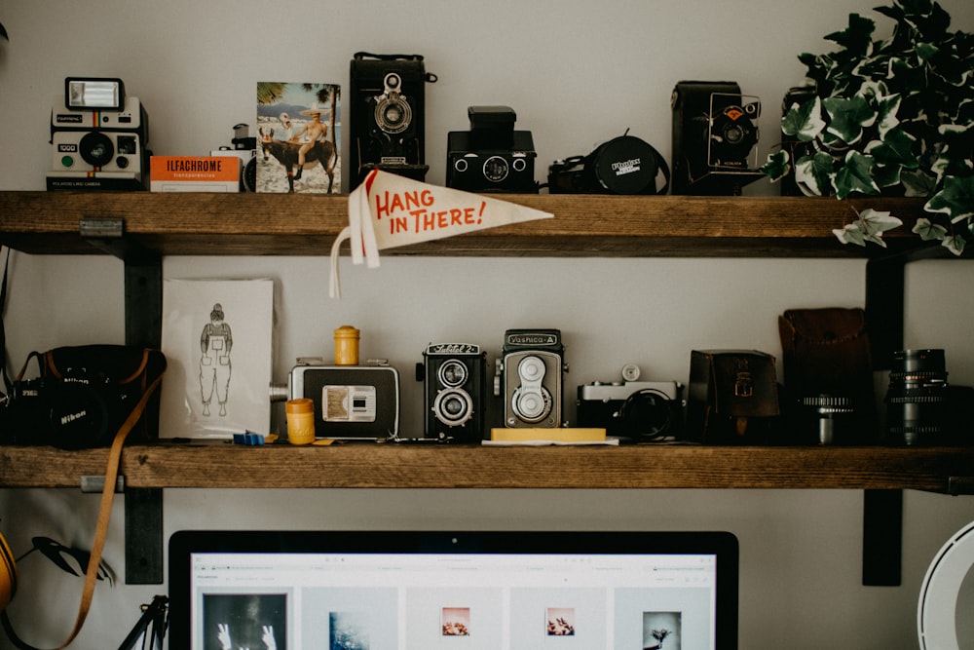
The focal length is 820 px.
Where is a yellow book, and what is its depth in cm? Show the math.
Position in the image: (549, 435)
Edge pixels: (490, 435), (605, 435)
Size in pixels = 605 - 490 = 115 px
Actual size ~ 14.0 cm
Depth = focal length * actual size / size in pixels = 820 * 14.0 / 115 = 99.8 cm
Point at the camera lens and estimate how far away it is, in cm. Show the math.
Position in the image: (917, 397)
Edge pixels: (912, 443), (921, 350)
Size in pixels = sqrt((921 - 912)**2 + (443 - 350)**2) = 93 px
Actual size ~ 11.5 cm
Depth = focal length * actual size / size in pixels = 820 * 11.5 / 93 = 101.4 cm
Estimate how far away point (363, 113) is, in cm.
108.0
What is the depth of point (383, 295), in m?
1.16
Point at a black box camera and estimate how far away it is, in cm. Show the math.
Position in the image: (388, 115)
Edge pixels: (388, 55), (388, 171)
Size in pixels = 171 - 55 = 116 px
Actual size ~ 15.3 cm
Depth = focal length * actual size / size in pixels = 820 * 15.3 / 116 = 108.2 cm
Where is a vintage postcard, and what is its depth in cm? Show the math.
Position in the image: (298, 137)
Edge pixels: (296, 84), (301, 192)
Size in pixels = sqrt((301 - 296)**2 + (192 - 84)**2) = 108 px
Actual size ~ 13.6 cm
Depth = focal length * actual size / size in pixels = 820 * 13.6 / 108 = 103.3 cm
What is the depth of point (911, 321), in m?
1.18
